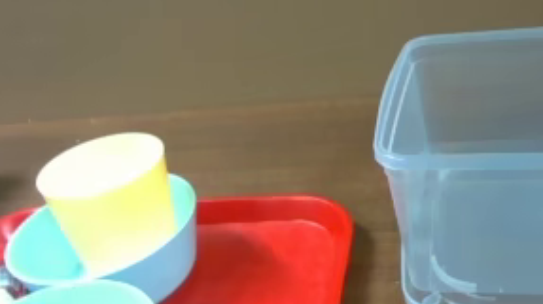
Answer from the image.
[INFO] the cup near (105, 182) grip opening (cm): 7
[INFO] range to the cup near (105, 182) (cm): 35
